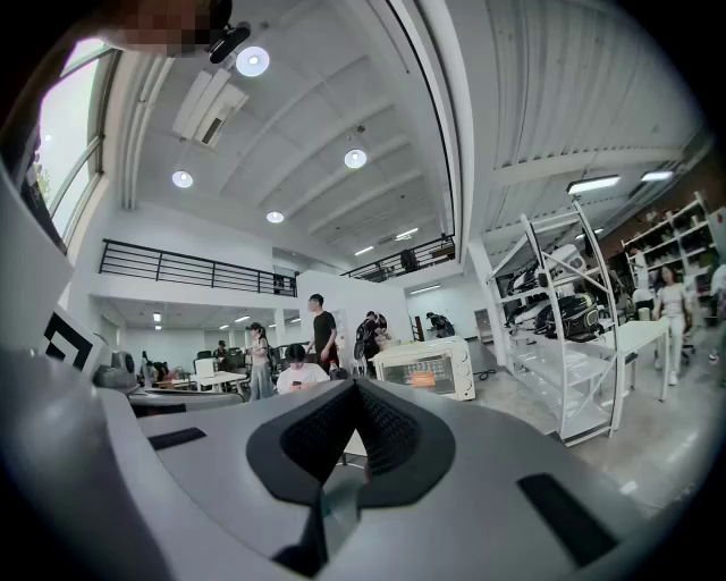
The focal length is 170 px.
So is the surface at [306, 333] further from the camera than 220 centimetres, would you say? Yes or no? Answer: Yes
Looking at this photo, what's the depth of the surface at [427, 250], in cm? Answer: Approx. 550.4 centimetres
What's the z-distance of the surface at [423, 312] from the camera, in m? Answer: Approx. 5.454 metres
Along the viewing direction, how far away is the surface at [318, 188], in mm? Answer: Approx. 4659 millimetres
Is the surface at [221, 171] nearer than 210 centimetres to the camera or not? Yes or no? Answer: No
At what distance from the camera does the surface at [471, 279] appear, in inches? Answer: Approx. 194.6 inches
